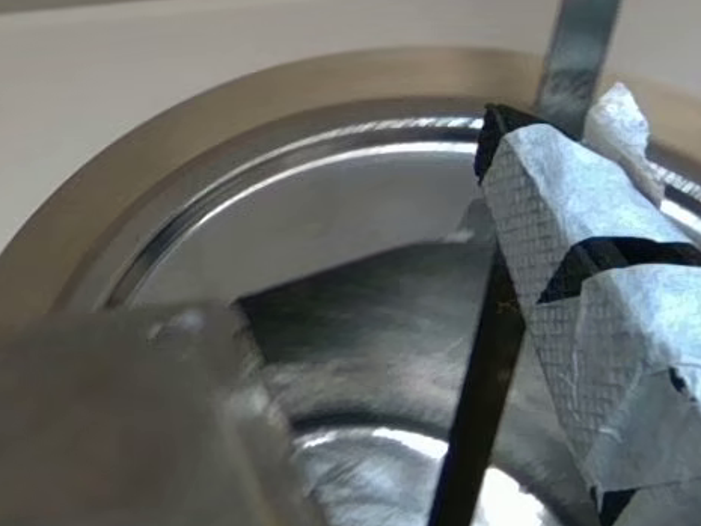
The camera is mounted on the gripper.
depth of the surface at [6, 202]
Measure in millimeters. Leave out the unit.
311
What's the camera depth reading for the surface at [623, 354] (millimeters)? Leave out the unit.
95
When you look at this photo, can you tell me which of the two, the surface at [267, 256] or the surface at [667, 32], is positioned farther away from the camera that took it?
surface at [667, 32]
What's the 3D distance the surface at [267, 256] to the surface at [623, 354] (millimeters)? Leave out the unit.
211
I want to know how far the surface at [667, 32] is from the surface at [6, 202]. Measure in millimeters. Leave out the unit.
242
